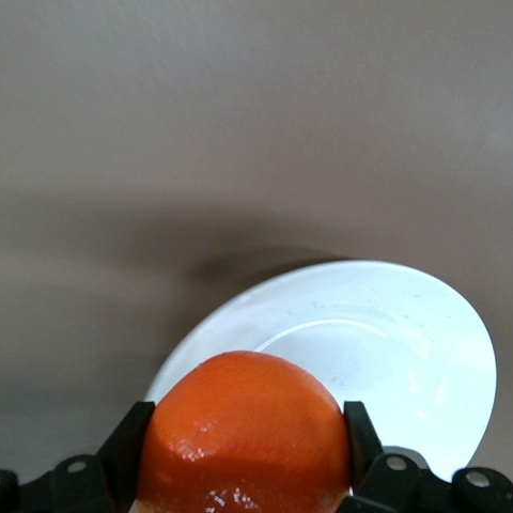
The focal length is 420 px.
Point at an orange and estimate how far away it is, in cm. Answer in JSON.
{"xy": [246, 435], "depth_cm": 11.9}
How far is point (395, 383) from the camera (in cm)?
26.7
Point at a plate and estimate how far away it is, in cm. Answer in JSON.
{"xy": [391, 339], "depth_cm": 25.4}
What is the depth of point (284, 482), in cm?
11.7
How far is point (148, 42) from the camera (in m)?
0.186
